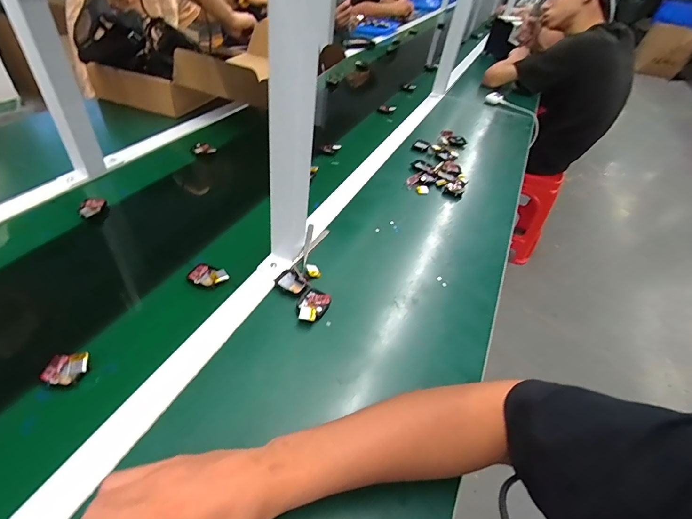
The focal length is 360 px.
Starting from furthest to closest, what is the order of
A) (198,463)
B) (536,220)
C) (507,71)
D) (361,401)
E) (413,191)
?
(536,220) > (507,71) > (413,191) > (361,401) > (198,463)

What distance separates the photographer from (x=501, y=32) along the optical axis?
4.953ft

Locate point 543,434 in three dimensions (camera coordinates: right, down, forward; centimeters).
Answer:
(15.1, 13.6, 28.3)

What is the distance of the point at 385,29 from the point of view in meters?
1.69

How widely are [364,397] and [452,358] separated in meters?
0.13

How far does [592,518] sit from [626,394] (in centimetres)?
147.4

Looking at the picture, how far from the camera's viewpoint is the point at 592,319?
5.182ft

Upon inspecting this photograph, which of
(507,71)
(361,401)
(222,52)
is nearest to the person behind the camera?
(361,401)

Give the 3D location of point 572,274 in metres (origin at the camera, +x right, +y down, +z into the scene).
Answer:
(0.992, 0.071, 1.658)

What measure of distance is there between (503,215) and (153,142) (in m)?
0.72

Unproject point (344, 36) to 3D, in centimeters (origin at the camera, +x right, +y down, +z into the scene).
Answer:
(-1.6, -93.3, 155.5)

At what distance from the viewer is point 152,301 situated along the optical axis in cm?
44.9

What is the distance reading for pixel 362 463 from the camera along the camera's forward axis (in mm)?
289

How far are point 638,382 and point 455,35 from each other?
1.35m

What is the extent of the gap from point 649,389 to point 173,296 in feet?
5.41

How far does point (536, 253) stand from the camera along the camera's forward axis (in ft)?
5.56

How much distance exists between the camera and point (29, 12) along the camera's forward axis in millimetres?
482

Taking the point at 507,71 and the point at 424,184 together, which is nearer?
the point at 424,184

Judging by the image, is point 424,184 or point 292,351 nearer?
point 292,351

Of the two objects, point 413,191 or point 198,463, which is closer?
point 198,463

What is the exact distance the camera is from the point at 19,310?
808 mm

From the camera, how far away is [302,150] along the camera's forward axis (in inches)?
17.69

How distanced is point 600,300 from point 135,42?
5.983 feet
